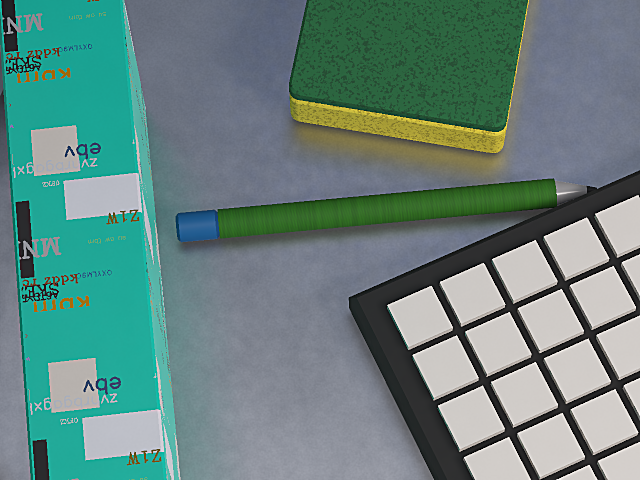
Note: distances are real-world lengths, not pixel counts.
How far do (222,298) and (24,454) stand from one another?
8.4 cm

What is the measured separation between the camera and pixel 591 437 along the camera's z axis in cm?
76.1

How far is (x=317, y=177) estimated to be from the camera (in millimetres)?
815

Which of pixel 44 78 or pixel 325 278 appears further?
pixel 325 278

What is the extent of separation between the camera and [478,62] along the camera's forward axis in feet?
2.636

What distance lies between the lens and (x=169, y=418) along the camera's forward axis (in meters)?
0.744

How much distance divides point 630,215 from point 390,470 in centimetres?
11.6

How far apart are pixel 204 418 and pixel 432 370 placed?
0.253 feet

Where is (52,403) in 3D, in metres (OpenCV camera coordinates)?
(-0.077, 0.047, 0.692)

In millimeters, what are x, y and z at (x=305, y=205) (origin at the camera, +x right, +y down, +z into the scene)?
(-5, -12, 801)

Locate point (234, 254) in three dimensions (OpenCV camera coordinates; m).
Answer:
(-0.029, 0.005, 0.805)

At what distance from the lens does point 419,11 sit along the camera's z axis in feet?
2.661

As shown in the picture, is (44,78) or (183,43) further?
(183,43)

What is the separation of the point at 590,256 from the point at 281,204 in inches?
4.12

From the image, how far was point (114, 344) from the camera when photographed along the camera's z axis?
27.49 inches

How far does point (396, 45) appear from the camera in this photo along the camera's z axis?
31.75 inches

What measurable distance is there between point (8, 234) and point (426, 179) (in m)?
0.143

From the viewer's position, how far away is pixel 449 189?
0.803m

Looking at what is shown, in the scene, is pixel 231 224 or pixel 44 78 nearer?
pixel 44 78

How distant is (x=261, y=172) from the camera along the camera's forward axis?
816 mm

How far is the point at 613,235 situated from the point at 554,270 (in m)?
0.023
